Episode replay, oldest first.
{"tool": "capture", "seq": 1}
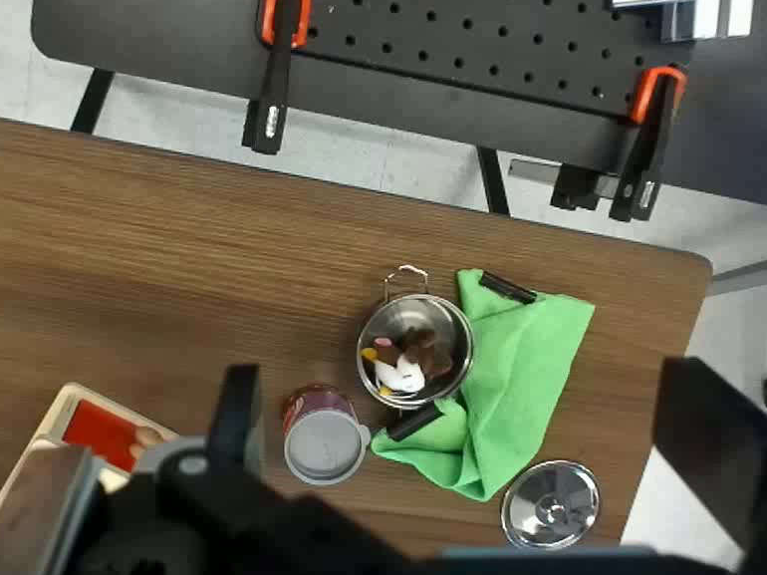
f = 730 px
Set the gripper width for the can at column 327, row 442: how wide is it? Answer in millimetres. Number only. 70
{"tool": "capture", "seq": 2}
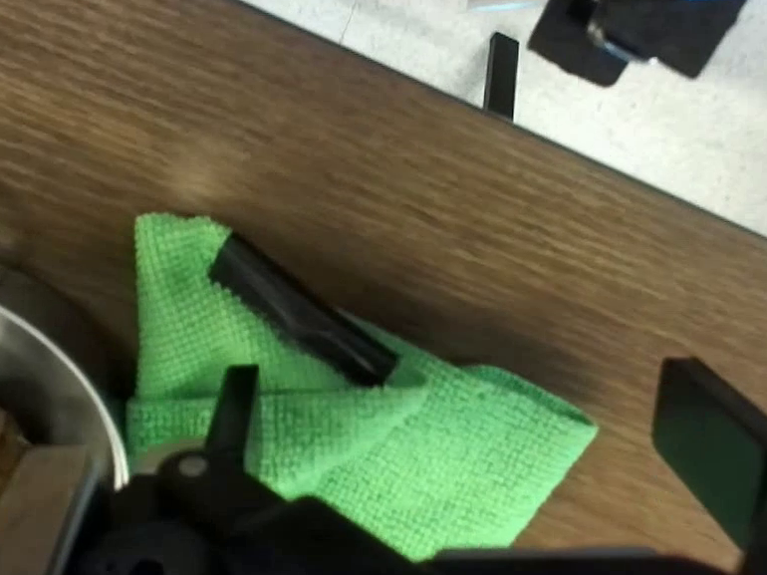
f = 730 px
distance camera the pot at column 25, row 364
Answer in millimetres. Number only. 184
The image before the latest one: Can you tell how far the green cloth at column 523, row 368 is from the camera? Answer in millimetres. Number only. 640
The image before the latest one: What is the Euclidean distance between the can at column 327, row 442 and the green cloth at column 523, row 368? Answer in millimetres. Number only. 185
